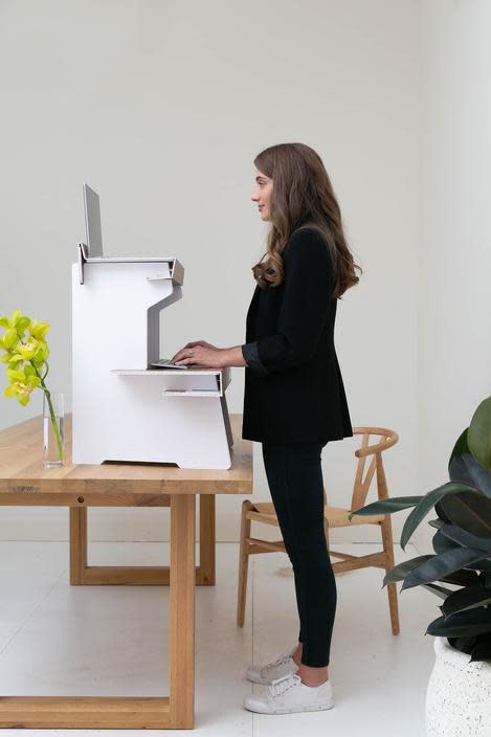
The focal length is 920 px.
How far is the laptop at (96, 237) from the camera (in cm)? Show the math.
Edges: (82, 189), (172, 266)
Actual span ≈ 32.3 cm
Apparent span = √((172 - 82)² + (266 - 189)²) = 118 px
Distance = focal length × actual span / apparent span = 920 × 32.3 / 118 = 251.8 cm
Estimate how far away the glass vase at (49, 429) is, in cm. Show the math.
Edges: (54, 393), (53, 467)
Actual span ≈ 19.5 cm
Apparent span = √((54 - 53)² + (467 - 393)²) = 74 px
Distance = focal length × actual span / apparent span = 920 × 19.5 / 74 = 242.4 cm
